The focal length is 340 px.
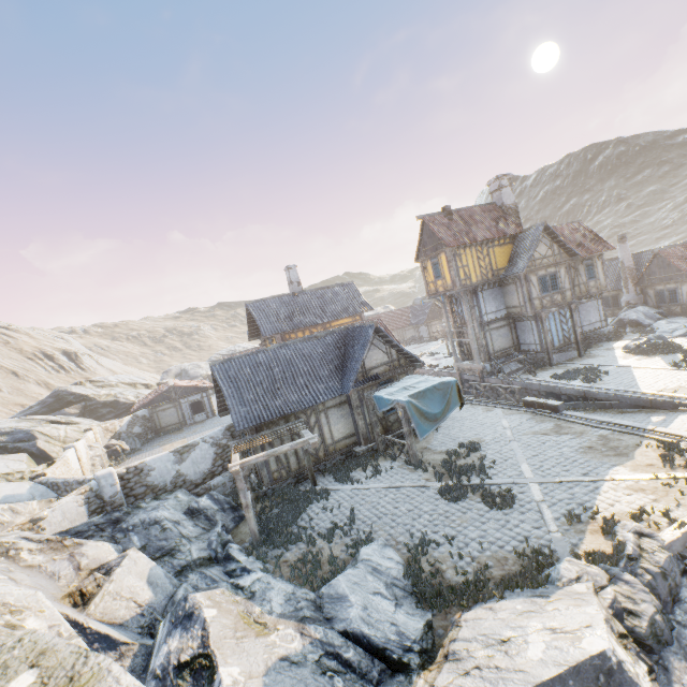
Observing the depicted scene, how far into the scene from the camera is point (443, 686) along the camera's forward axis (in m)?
5.87

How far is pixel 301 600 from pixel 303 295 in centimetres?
2385

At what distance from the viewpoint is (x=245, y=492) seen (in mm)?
11844

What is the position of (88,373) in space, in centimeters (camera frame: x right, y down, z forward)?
(-4843, 561, 6525)

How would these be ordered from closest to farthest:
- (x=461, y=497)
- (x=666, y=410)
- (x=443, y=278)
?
(x=461, y=497) < (x=666, y=410) < (x=443, y=278)

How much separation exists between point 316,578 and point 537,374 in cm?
2028

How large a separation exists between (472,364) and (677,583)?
63.7ft

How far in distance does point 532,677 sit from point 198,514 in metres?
11.9

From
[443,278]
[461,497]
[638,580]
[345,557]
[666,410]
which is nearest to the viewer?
[638,580]

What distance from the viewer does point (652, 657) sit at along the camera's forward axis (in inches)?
259

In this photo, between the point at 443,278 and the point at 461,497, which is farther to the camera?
the point at 443,278

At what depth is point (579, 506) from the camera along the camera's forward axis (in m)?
10.1

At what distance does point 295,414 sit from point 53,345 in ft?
254

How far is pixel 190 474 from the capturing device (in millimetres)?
16516

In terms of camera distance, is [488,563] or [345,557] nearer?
[488,563]

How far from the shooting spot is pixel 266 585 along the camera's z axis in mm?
8016

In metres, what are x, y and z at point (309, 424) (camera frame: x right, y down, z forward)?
(-1.63, 3.92, 16.61)

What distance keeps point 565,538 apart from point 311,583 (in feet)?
22.7

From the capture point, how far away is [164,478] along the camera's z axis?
1578 cm

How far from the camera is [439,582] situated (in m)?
8.37

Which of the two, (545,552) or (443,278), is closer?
(545,552)

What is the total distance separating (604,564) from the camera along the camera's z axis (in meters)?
7.95

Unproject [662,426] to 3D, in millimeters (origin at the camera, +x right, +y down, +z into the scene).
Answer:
(12776, 3328, 13742)
